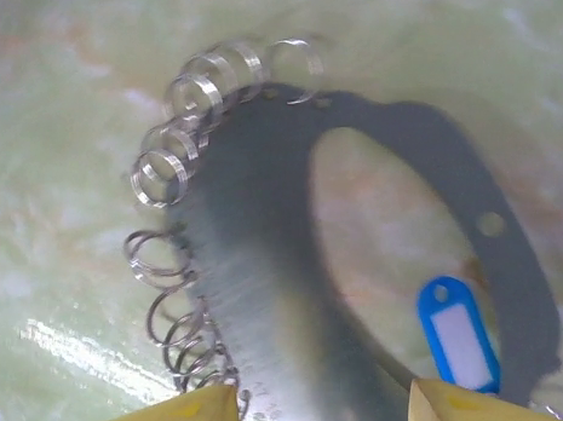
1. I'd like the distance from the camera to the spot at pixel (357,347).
Roughly 0.17 meters.
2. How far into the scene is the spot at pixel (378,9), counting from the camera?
Its depth is about 0.17 meters.
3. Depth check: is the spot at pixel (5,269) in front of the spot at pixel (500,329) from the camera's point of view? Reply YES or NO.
NO.
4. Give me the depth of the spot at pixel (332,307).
Approximately 0.17 meters.
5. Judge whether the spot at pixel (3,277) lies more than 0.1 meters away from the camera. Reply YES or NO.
YES.
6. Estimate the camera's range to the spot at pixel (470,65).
Somewhere near 0.17 meters.
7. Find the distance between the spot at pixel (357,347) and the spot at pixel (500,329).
It's about 0.05 meters.
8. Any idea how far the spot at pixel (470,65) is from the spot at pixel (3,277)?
Roughly 0.20 meters in a straight line.
